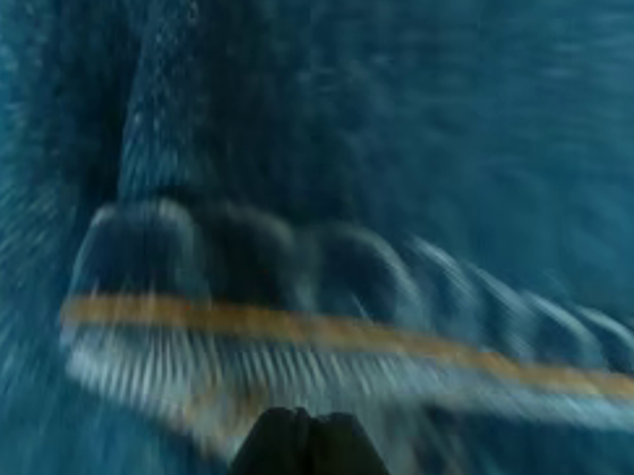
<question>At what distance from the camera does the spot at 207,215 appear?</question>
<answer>approximately 23.0 centimetres</answer>
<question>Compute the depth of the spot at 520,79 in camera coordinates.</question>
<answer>approximately 23.4 centimetres</answer>
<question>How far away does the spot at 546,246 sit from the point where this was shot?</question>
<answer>approximately 23.7 centimetres</answer>
